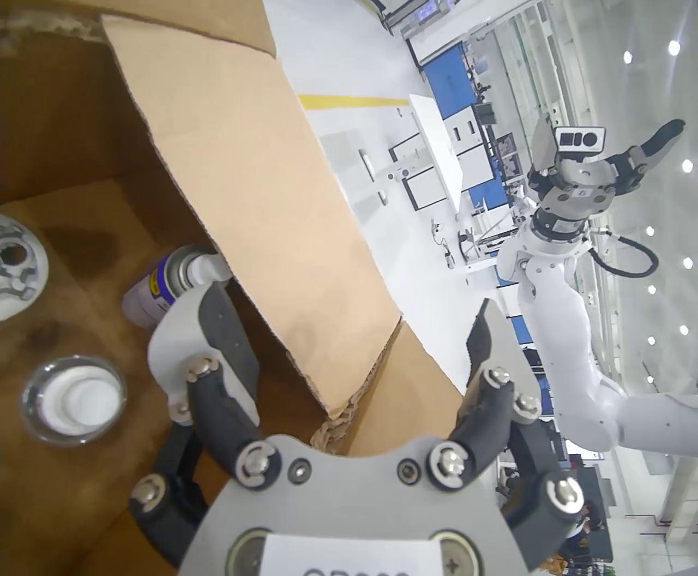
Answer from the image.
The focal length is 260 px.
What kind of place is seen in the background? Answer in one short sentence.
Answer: It is a bright indoor lab or workshop.
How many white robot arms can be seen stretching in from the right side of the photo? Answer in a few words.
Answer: One robot arm
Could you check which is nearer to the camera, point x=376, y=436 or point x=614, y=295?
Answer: Point x=376, y=436 is the nearer one.
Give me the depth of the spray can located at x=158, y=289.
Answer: 0.5 ft from the camera.
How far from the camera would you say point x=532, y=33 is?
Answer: The camera is 14.6 ft from point x=532, y=33.
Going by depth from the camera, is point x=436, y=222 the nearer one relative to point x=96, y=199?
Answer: nope
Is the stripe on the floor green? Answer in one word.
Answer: No
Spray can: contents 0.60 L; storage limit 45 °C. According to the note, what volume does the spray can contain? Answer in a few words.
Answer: 0.60 L
